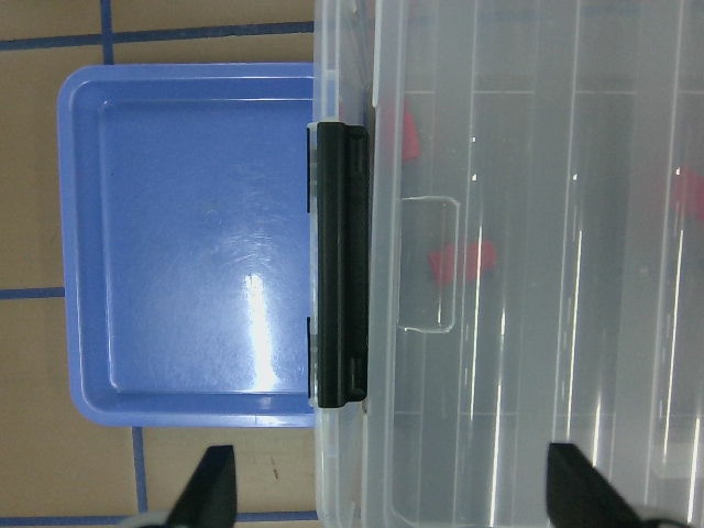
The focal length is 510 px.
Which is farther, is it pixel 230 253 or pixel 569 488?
pixel 230 253

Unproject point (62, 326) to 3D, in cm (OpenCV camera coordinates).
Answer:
(-29.0, 6.2, 50.1)

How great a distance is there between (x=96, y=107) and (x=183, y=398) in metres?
0.290

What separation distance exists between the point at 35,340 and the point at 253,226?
0.810ft

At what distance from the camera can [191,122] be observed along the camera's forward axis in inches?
18.94

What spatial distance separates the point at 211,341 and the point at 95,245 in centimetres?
14.3

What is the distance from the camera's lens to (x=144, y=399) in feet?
1.628

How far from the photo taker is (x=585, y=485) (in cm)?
12.1

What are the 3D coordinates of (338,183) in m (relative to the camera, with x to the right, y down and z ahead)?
(-0.011, -0.049, 0.313)

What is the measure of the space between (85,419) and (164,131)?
0.296 meters

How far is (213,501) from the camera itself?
0.123 metres

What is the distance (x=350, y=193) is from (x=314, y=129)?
46 mm

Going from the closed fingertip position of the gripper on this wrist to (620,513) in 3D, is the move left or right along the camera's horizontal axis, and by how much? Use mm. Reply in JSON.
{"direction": "right", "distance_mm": 46}

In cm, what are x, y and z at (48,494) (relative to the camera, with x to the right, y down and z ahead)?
(-31.4, 23.6, 51.6)

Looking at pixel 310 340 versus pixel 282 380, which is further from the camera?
pixel 282 380

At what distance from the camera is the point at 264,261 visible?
0.490m

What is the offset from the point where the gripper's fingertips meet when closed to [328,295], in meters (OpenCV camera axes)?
(-0.029, -0.039, 0.158)

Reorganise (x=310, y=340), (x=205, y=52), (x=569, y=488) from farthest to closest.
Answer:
(x=205, y=52) → (x=310, y=340) → (x=569, y=488)

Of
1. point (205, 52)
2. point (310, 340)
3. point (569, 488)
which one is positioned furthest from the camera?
point (205, 52)

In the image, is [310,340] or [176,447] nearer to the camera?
[310,340]

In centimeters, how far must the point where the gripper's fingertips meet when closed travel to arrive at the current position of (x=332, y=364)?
16.1

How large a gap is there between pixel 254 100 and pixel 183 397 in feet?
0.966

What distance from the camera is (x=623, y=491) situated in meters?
0.343

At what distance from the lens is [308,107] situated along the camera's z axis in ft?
1.567

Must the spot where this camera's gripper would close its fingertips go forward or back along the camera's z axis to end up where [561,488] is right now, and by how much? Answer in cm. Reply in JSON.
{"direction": "back", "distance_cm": 2.5}

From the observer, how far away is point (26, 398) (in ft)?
1.667

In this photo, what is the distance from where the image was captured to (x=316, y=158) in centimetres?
31.7
